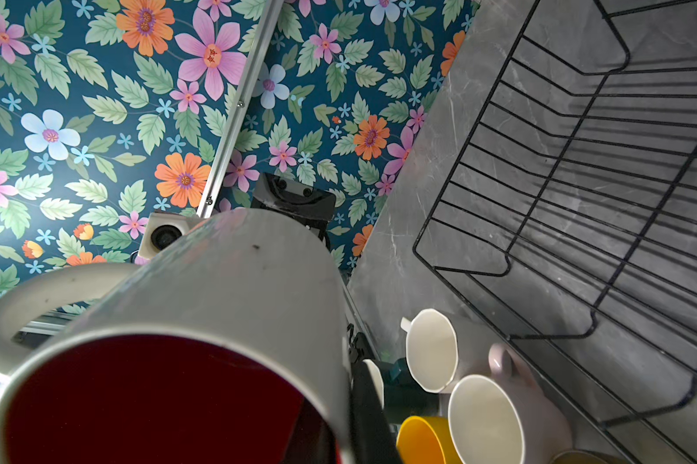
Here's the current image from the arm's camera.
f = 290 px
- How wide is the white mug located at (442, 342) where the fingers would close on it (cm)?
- 9.4 centimetres
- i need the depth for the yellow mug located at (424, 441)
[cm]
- 37.2 centimetres
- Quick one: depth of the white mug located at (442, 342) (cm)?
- 36.4 centimetres
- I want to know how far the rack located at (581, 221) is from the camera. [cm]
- 33.8 centimetres
